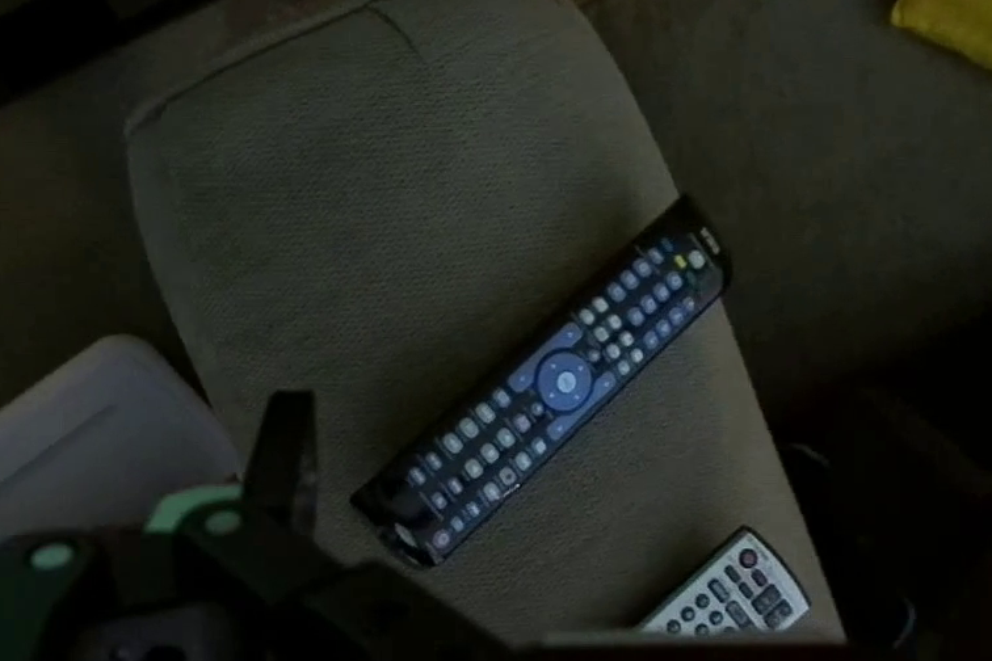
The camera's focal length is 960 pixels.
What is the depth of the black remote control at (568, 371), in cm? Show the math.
True span ≈ 20.7 cm
Edges: (384, 541), (715, 237)
Span in pixels = √((715 - 384)² + (541 - 237)²) = 449 px
Depth = focal length × true span / span in pixels = 960 × 20.7 / 449 = 44.3 cm
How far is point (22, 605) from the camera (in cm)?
9.9
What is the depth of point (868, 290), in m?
0.769
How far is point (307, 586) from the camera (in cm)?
9.7
